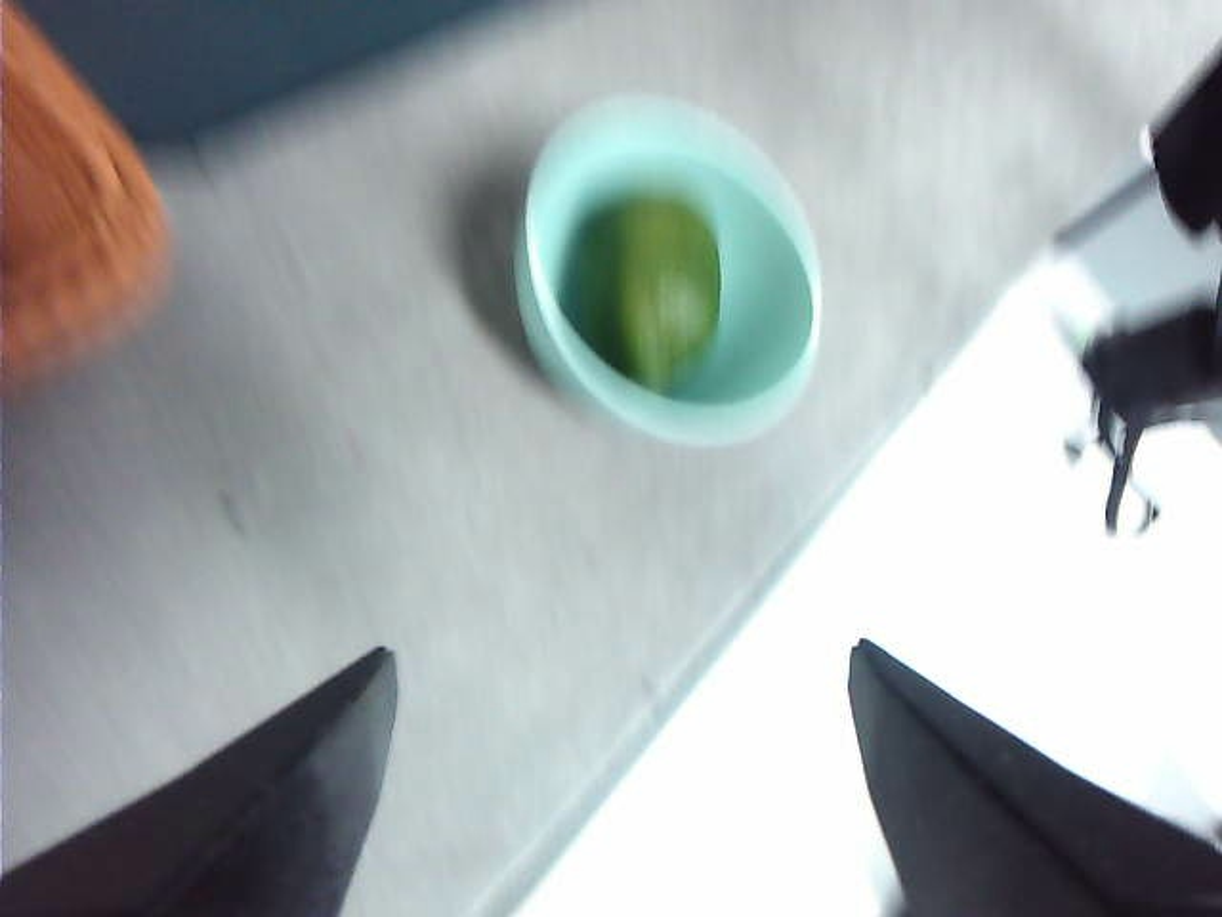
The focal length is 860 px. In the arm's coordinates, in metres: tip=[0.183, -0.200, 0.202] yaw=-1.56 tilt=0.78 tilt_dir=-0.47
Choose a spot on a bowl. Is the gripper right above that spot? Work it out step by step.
Bowl: pixel (634, 144)
Going straight down, the gripper lands at: (391, 713)
Offset right in the image ≈ 0.063 m
Offset up in the image ≈ 0.202 m
Image right, in the arm's axes = (cos(yaw), sin(yaw)) = (cos(-1.56), sin(-1.56)) = (0.011, -1.000)
Image up, in the arm's axes = (-sin(yaw), cos(yaw)) = (1.000, 0.011)
Move = offset right * image right + offset up * image up = 0.063 * (0.011, -1.000) + 0.202 * (1.000, 0.011) = (0.203, -0.061) m
Goal = tip + move = (0.183, -0.200) + (0.203, -0.061) = (0.386, -0.261) m
Distance to move = sqrt(0.203^2 + (-0.061)^2) = 0.212 m
Lined up (within 0.02 m)? 0.212 >= 0.02, so no
